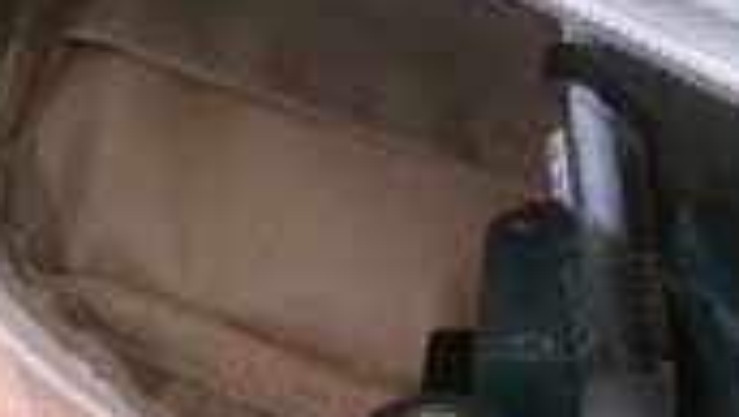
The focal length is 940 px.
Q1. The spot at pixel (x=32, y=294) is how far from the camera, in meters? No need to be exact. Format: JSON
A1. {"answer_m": 0.13}

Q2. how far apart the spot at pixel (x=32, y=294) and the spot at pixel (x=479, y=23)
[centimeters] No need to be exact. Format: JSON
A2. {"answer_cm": 7}

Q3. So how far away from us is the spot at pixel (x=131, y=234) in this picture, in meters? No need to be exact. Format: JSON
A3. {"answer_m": 0.14}

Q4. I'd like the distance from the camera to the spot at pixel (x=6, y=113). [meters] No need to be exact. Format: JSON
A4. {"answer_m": 0.15}

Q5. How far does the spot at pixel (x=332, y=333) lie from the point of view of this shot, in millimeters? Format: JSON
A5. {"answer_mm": 125}

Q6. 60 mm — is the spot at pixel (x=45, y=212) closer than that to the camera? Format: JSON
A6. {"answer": false}

